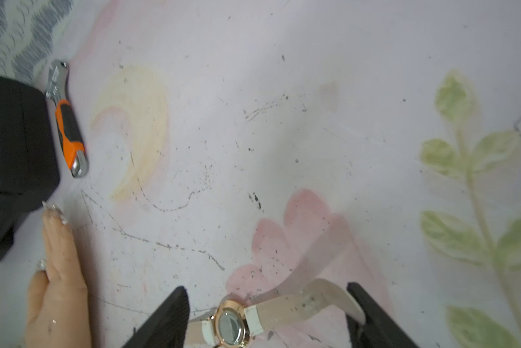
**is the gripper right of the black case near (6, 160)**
Yes.

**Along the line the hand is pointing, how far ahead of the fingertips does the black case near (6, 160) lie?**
Approximately 18.1 cm.

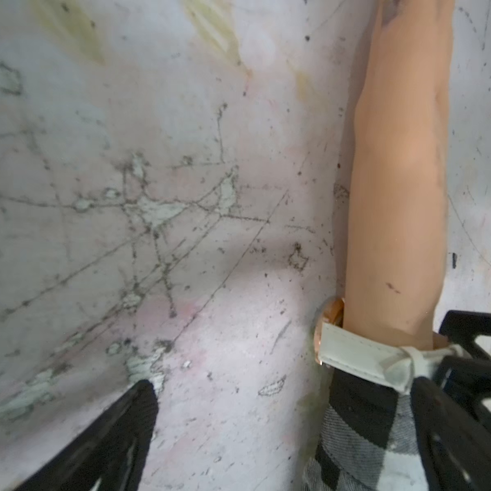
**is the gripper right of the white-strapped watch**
No.

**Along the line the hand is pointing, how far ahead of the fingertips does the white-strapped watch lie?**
Approximately 1.6 cm.

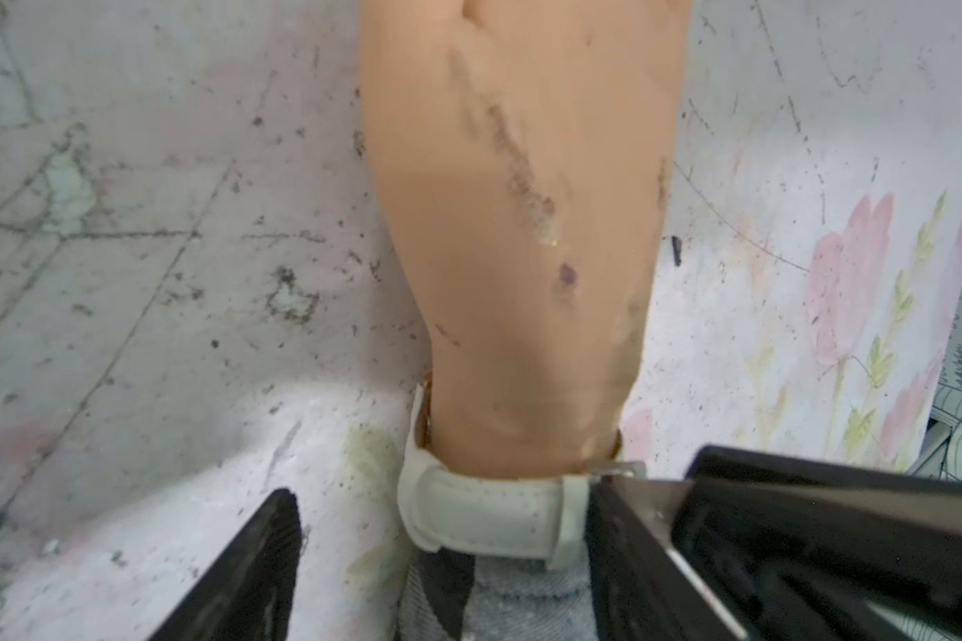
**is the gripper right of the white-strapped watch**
No.

